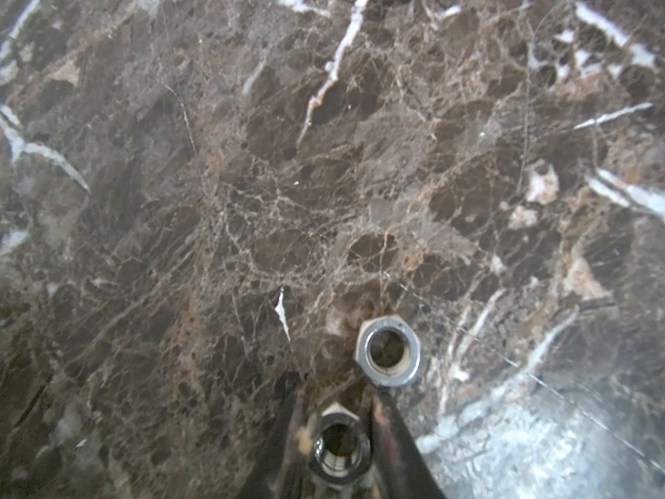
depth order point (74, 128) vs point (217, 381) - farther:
Point (74, 128)
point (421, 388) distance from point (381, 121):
9.9 centimeters
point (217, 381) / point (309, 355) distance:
3.6 centimeters
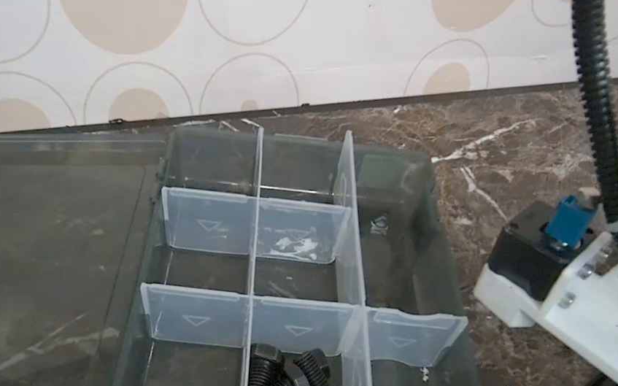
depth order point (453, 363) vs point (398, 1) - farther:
Point (398, 1)
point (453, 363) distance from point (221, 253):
17.1 centimeters
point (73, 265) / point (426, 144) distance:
33.2 centimeters
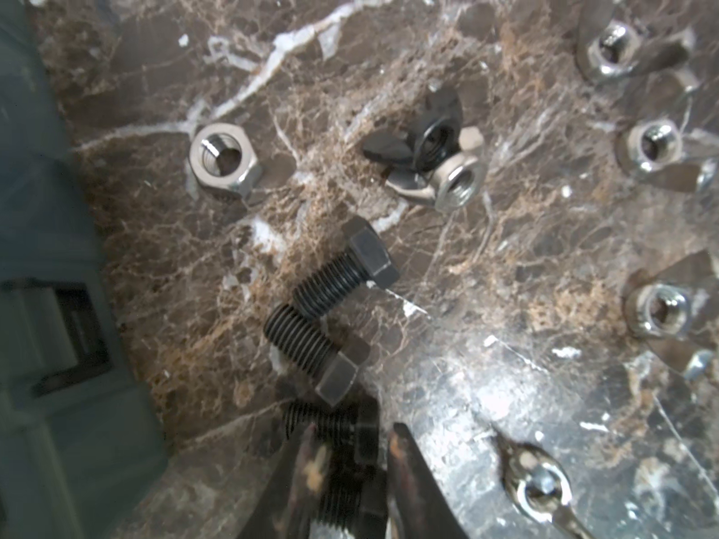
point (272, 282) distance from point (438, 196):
6.4 centimeters
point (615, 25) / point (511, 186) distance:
6.8 centimeters
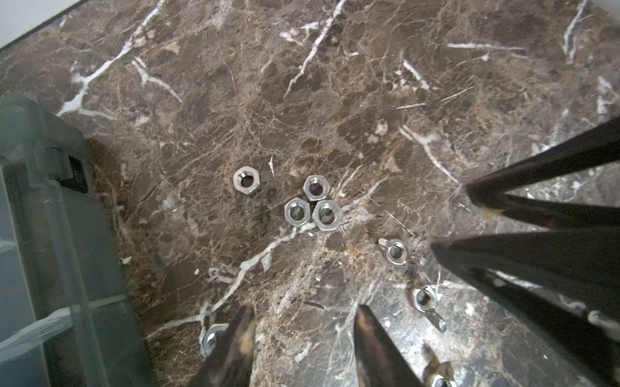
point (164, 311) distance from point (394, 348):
17.4 centimeters
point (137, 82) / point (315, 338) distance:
27.0 centimeters
